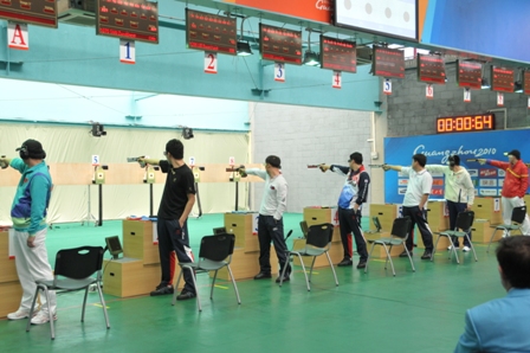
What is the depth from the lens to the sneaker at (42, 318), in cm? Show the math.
Edge pixels: (30, 319), (56, 314)
True size parallel to the image plane ≈ 26.3 cm
Apparent size = √((56 − 30)² + (319 − 314)²) = 26 px
Focal length ≈ 680 px
Distance = focal length × true size / apparent size = 680 × 26.3 / 26 = 687.8 cm
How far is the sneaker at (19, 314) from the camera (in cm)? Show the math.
Edge pixels: (6, 316), (29, 312)
True size parallel to the image plane ≈ 23.4 cm
Apparent size = √((29 − 6)² + (316 − 312)²) = 23 px
Distance = focal length × true size / apparent size = 680 × 23.4 / 23 = 691.8 cm
